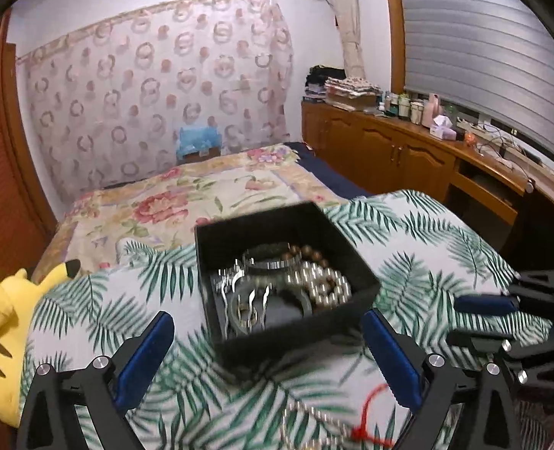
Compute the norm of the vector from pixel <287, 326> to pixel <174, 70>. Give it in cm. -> 201.0
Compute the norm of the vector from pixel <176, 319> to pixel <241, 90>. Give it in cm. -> 199.1
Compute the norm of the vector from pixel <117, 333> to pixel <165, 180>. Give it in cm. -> 113.2
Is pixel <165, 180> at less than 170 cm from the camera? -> Yes.
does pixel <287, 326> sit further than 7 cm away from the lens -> Yes.
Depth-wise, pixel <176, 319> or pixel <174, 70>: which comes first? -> pixel <176, 319>
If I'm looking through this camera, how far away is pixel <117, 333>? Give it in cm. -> 17.9
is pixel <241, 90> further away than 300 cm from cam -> No.
